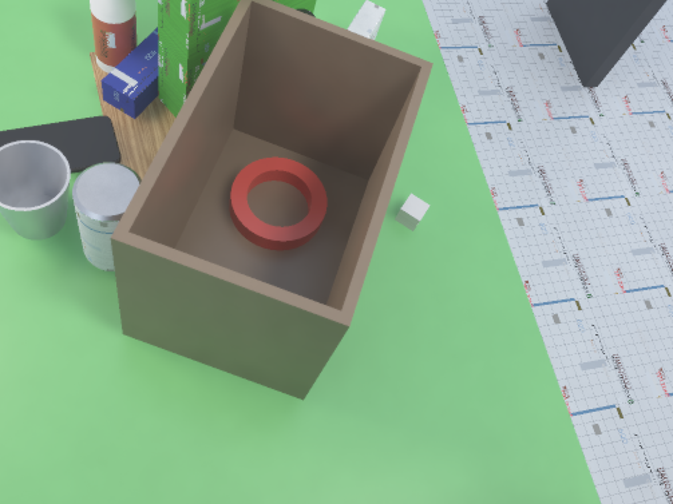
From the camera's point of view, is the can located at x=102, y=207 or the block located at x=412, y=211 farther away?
the block
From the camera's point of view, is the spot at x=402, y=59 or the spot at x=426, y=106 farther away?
the spot at x=426, y=106
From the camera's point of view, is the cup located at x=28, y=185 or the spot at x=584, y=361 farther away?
the spot at x=584, y=361
